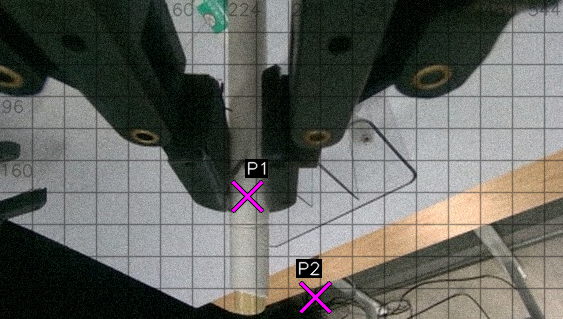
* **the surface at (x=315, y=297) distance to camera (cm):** 189
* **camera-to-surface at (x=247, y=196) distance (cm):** 10
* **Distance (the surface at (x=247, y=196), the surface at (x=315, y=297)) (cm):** 196
